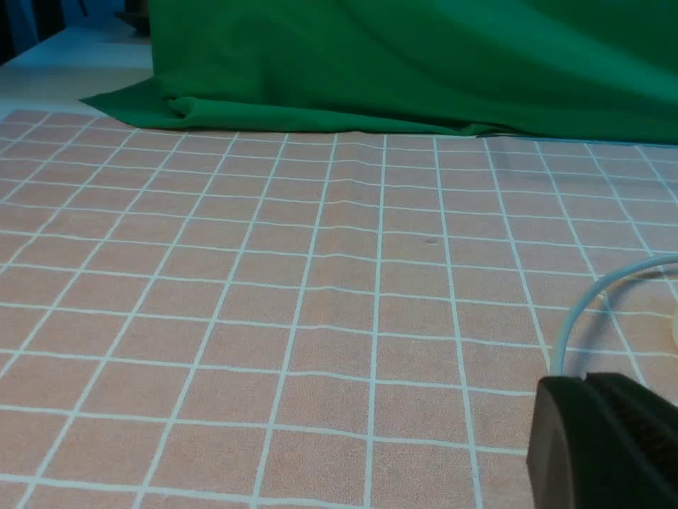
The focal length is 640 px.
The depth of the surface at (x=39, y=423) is 31.3 cm.
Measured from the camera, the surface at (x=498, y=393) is 33.6 cm away.
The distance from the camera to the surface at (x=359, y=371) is 34.7 cm.
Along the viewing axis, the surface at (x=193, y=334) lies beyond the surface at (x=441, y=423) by 5.4 cm.
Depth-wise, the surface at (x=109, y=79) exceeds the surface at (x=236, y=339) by 38.2 cm.
